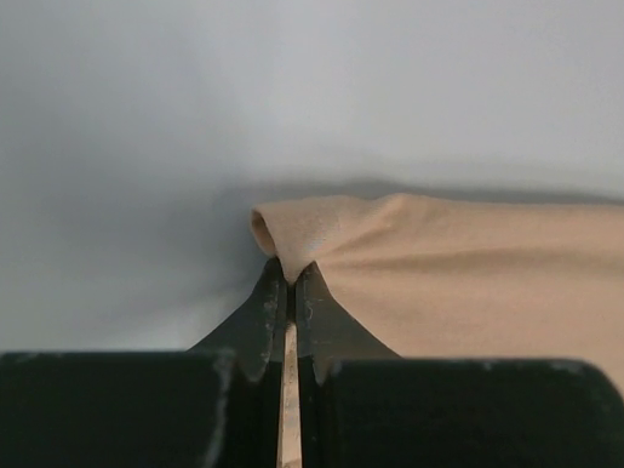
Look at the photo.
Q1. Tell me the distance from the camera to point column 124, row 220.
(a) 5.8 centimetres
(b) 12.4 centimetres
(c) 26.4 centimetres
A1. (b) 12.4 centimetres

Q2. Give me the depth of point column 122, row 249.
(a) 12.7 centimetres
(b) 7.0 centimetres
A2. (a) 12.7 centimetres

Q3. I want to know how far point column 124, row 220 is from point column 202, row 237.
A3. 2.3 centimetres

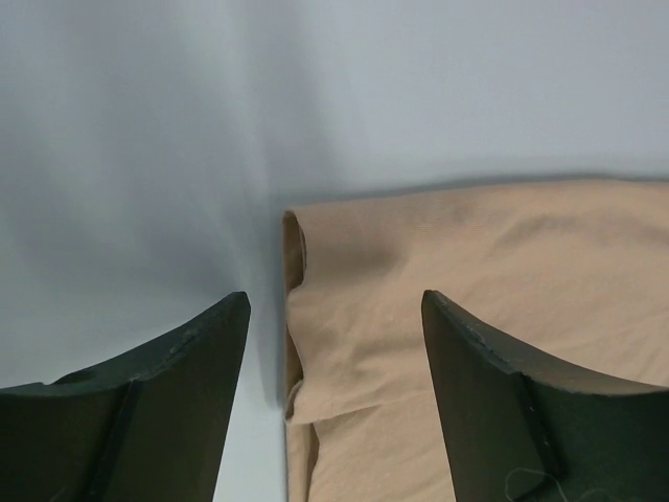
Q4. Tell me the distance from the camera to point column 155, row 85.
(a) 3.5 centimetres
(b) 12.4 centimetres
(c) 6.6 centimetres
A4. (b) 12.4 centimetres

Q5. Give me the depth of point column 407, row 67.
(a) 29.7 centimetres
(b) 15.8 centimetres
A5. (b) 15.8 centimetres

Q6. I want to know how far point column 639, row 119 is from point column 627, row 306.
(a) 17.9 centimetres
(b) 26.5 centimetres
(c) 12.1 centimetres
A6. (c) 12.1 centimetres

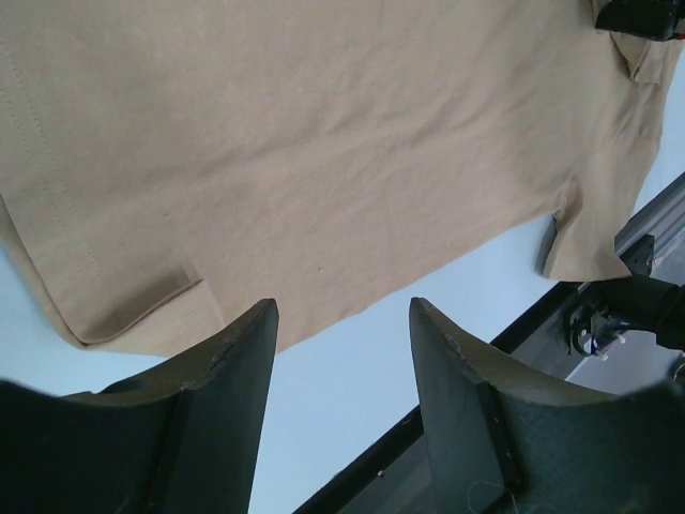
Q7. Tell me the distance from the camera to point column 229, row 470.
(a) 4.8 centimetres
(b) 9.0 centimetres
(c) 2.5 centimetres
A7. (b) 9.0 centimetres

Q8. Give me the depth of point column 76, row 142.
(a) 11.0 centimetres
(b) 6.7 centimetres
(c) 18.0 centimetres
A8. (c) 18.0 centimetres

Q9. I want to know how far point column 76, row 142 is from point column 424, row 193.
(a) 13.1 centimetres
(b) 21.5 centimetres
A9. (b) 21.5 centimetres

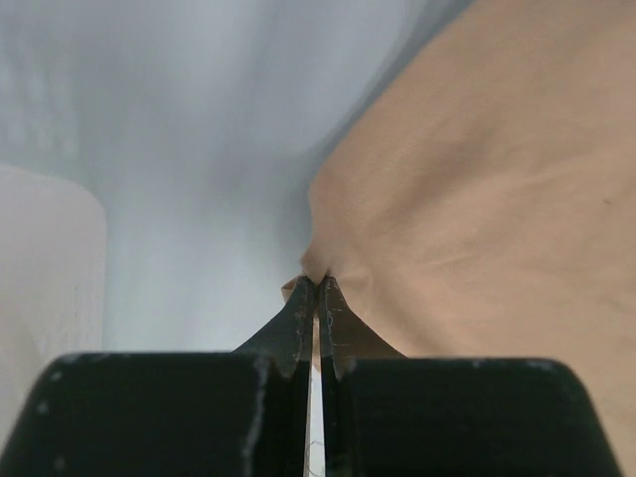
Q10. Tell me the distance from the camera to point column 611, row 390.
(a) 13.0 centimetres
(b) 19.6 centimetres
(c) 8.6 centimetres
A10. (b) 19.6 centimetres

Q11. Give me the depth of point column 23, row 361.
(a) 11.7 centimetres
(b) 19.8 centimetres
A11. (b) 19.8 centimetres

Q12. I want to know how far point column 23, row 361 is from point column 138, row 161.
(a) 24.3 centimetres
(b) 12.9 centimetres
(c) 45.9 centimetres
(d) 6.8 centimetres
A12. (b) 12.9 centimetres

